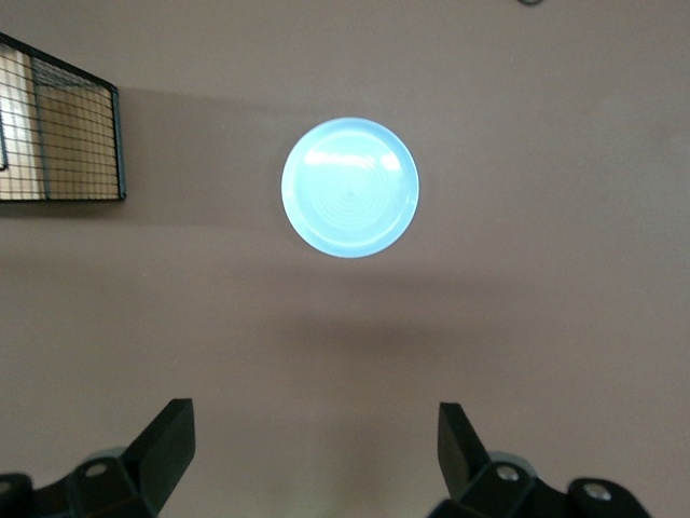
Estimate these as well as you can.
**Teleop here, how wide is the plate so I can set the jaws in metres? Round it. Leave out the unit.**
0.19

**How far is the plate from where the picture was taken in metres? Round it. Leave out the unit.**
0.57

